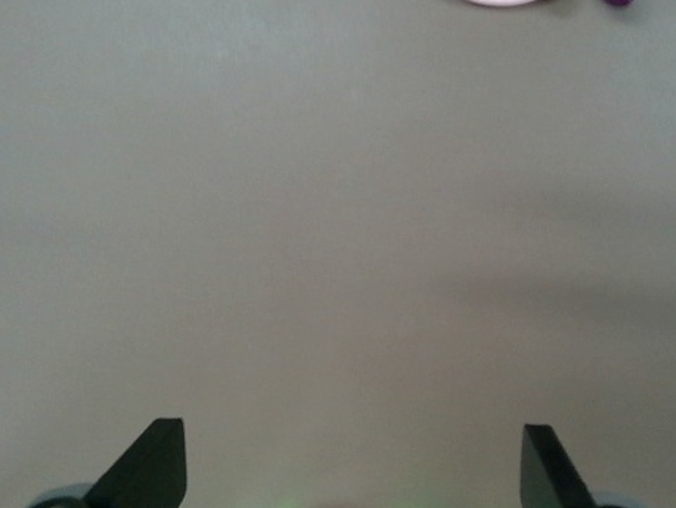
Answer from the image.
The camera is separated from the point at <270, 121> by 61.4 centimetres.
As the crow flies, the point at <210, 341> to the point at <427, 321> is 25.7 centimetres.
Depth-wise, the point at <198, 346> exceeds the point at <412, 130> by 10.2 centimetres.
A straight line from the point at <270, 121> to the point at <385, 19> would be 15.9 centimetres long.
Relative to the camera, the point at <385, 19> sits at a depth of 57.1 centimetres.
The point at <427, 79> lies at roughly 58.0 centimetres from the camera.
